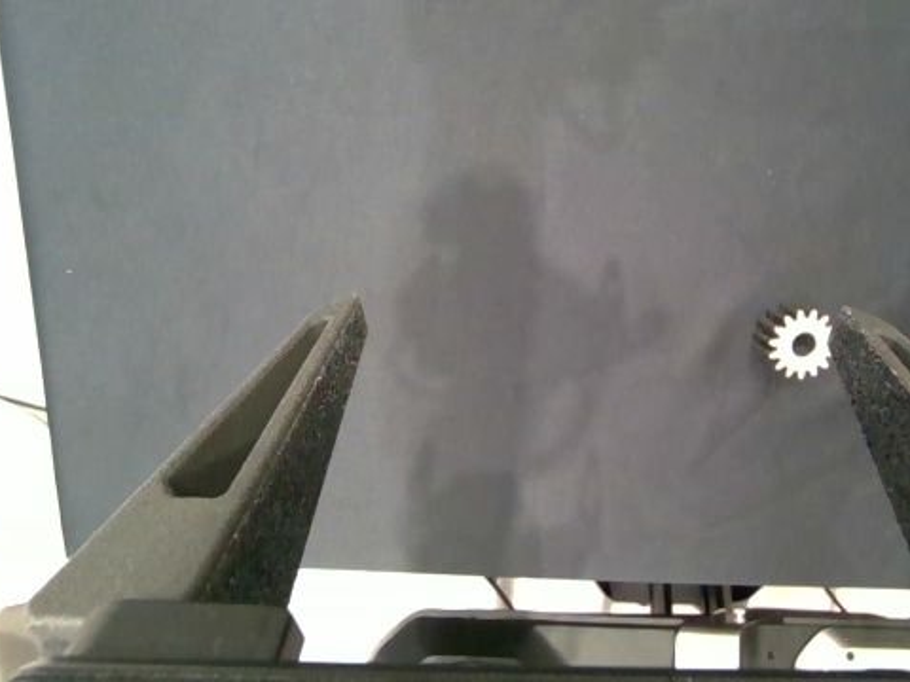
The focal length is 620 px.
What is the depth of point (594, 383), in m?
0.384
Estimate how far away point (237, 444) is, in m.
0.088
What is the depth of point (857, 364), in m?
0.116
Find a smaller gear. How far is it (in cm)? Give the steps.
Position in the image: (795, 330)
Edge pixels: (792, 307), (792, 377)
Apparent size = 377 - 307 = 70 px
Physical size ~ 4.2 cm
Distance = focal length * physical size / apparent size = 620 * 4.2 / 70 = 37.2 cm
